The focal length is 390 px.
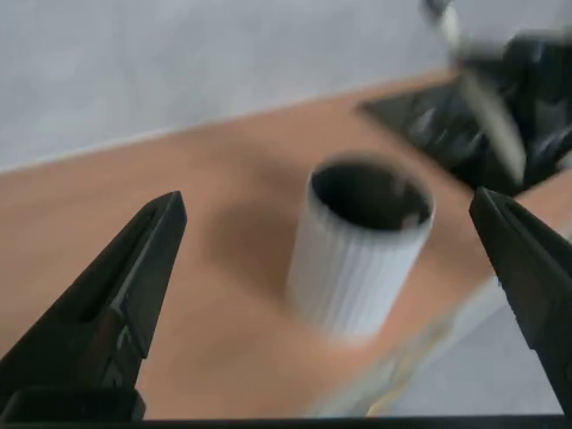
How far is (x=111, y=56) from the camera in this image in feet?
2.138

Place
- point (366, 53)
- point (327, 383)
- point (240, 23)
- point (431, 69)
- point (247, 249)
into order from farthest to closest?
point (431, 69)
point (366, 53)
point (240, 23)
point (247, 249)
point (327, 383)

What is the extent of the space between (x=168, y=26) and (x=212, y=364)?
55.1 cm

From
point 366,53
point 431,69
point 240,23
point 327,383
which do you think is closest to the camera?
point 327,383

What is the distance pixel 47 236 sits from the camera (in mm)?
592

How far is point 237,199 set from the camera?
68.9 cm

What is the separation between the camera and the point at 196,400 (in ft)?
1.442

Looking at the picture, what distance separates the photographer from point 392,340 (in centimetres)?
51.7

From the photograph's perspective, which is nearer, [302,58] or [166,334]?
[166,334]

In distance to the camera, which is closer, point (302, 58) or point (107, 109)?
point (107, 109)

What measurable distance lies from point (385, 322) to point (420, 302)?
7.2 centimetres

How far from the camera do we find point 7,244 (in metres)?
0.574

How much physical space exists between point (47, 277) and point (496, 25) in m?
1.366

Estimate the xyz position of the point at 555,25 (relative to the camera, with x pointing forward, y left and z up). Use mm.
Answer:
(1386, -989, 693)

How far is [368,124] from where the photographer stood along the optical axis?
3.057 ft

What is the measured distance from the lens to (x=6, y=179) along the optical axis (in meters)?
0.674

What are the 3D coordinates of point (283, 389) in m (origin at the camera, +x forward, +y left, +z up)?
(0.456, 0.004, -0.207)

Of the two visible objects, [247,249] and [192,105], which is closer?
[247,249]

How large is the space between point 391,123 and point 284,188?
15.18 inches

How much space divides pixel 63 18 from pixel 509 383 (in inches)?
63.13

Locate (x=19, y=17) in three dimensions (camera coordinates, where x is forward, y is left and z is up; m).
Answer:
(0.553, 0.369, 0.273)

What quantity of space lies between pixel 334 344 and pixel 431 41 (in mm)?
976

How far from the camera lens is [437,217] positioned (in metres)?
0.710
